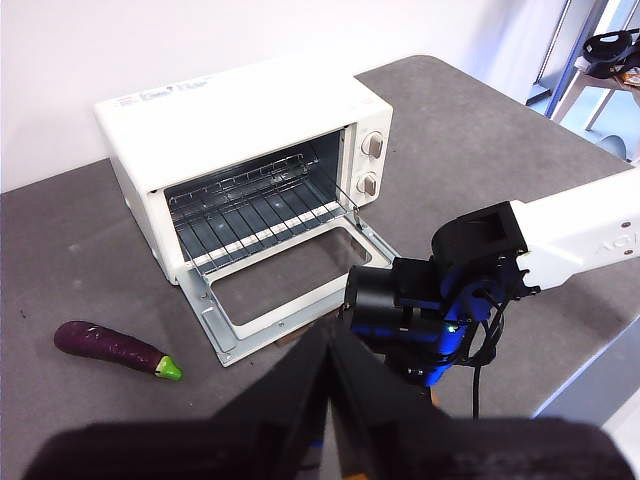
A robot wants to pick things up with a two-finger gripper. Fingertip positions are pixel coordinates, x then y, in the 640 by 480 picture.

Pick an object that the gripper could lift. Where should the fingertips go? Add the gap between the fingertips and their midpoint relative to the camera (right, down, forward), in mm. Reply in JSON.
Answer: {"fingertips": [[102, 379], [137, 329]], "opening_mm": 74, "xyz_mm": [-261, 142, 576]}

